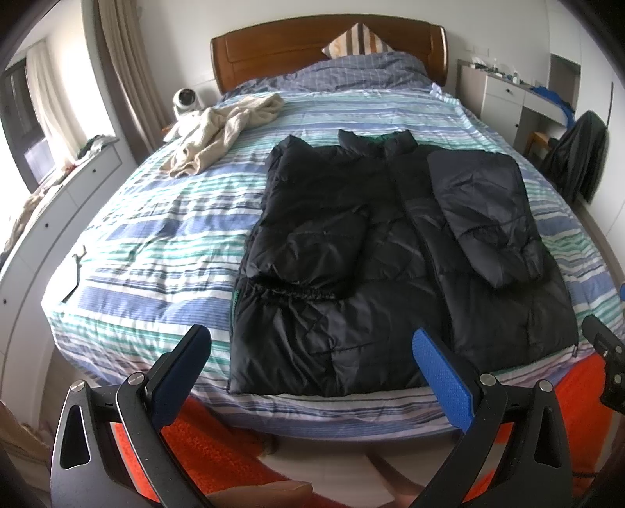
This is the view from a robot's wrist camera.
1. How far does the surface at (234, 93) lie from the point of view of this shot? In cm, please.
146.3 centimetres.
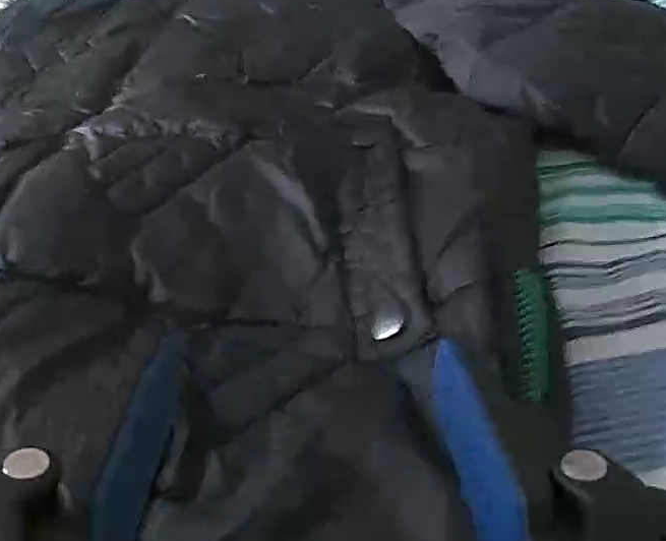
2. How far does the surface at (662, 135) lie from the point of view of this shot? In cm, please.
29.5 centimetres.
